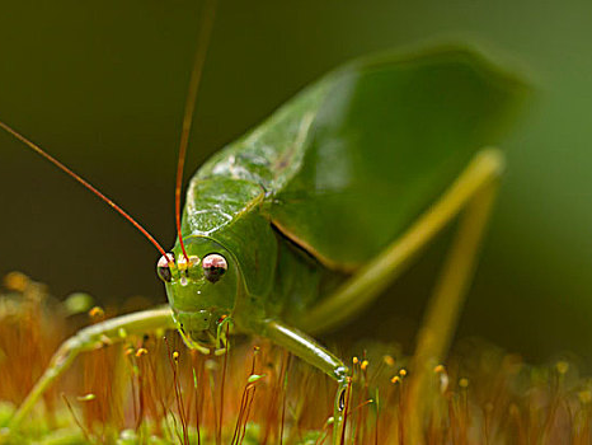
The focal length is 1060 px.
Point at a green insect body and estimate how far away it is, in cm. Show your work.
Position in the image: (334, 181)
Edge pixels: (172, 305), (489, 64)
Span in pixels = sqrt((489 - 172)^2 + (305 - 64)^2) = 398 px
Physical span: about 2.6 cm
Depth = focal length * physical span / span in pixels = 1060 * 2.6 / 398 = 6.9 cm
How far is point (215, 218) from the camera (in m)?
0.059
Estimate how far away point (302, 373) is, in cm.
5.8
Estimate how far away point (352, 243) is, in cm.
7.0
